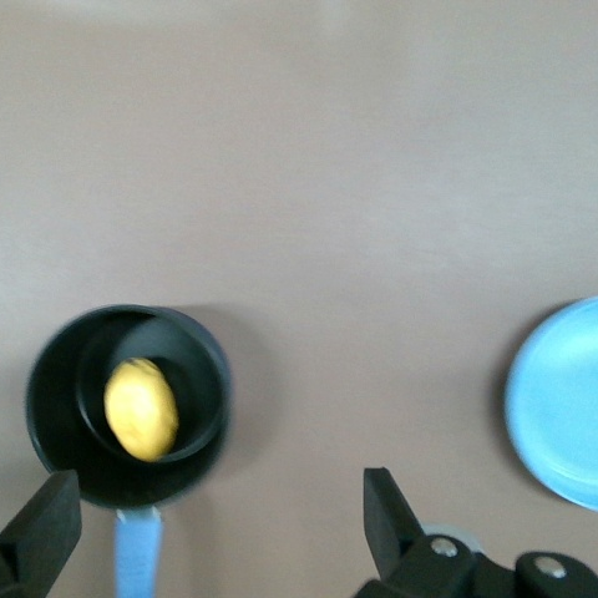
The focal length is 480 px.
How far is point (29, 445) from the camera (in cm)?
49.0
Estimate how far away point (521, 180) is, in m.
0.452
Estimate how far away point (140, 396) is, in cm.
42.7
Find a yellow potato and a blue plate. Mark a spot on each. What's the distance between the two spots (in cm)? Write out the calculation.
Yellow potato: pixel (138, 395), depth ≈ 42.7 cm
Blue plate: pixel (578, 380), depth ≈ 45.0 cm
Gap in the image plane ≈ 40.8 cm
Depth gap = 45.0 - 42.7 = 2.3 cm
Straight-line distance = sqrt(gap in the image plane^2 + depth gap^2) = sqrt(40.8^2 + 2.3^2) = 40.9 cm
